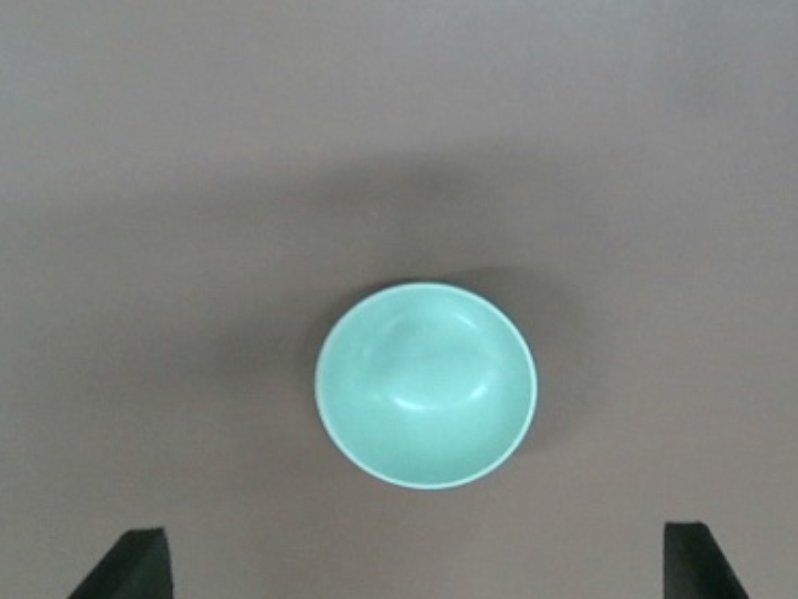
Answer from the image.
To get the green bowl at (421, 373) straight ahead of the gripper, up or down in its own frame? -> The gripper should go down.
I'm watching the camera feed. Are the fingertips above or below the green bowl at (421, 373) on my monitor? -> In the picture, the fingertips are below the green bowl at (421, 373).
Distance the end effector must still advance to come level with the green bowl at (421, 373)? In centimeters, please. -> 38.0 centimeters along the approach axis.
